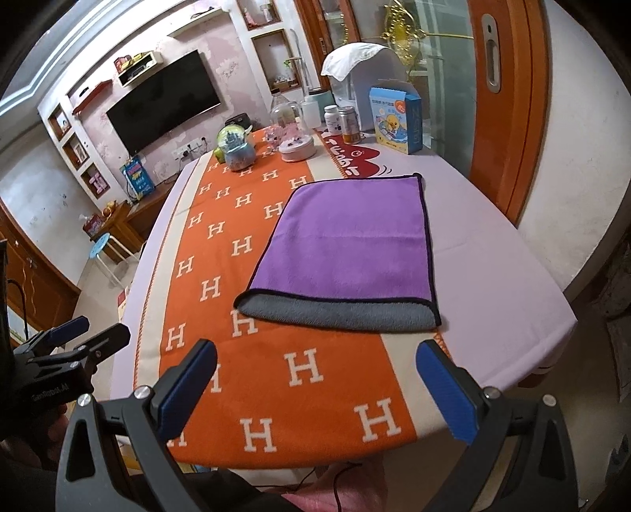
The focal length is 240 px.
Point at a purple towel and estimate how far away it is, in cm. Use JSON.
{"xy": [347, 258], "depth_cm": 38.2}
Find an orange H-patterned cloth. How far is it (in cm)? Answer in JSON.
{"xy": [290, 397], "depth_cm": 27.5}
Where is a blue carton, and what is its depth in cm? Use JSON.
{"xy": [395, 102], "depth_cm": 45.6}
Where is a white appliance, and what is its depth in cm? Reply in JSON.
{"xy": [353, 68], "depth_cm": 49.4}
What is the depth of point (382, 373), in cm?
26.8
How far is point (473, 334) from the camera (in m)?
0.263
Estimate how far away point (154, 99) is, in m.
1.431
